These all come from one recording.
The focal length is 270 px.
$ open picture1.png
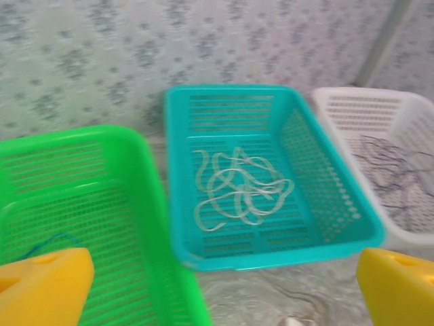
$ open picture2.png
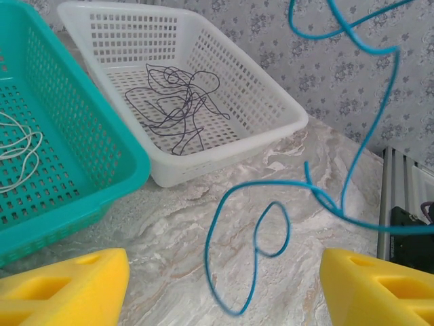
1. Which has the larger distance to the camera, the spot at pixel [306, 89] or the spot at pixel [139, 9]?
spot at pixel [306, 89]
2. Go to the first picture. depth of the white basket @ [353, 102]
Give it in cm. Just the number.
57.0
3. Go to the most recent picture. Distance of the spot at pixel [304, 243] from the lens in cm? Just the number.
37.9
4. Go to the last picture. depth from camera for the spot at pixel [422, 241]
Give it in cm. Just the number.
38.4
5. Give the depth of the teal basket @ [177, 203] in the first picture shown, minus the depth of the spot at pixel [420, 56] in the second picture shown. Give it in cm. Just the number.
-20.8
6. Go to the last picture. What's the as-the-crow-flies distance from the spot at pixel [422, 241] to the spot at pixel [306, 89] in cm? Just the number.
42.2
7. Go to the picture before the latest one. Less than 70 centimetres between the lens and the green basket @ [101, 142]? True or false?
True.
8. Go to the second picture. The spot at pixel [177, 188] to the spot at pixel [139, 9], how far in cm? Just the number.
33.2
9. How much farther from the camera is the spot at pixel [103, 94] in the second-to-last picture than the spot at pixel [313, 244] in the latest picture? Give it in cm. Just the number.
8.1
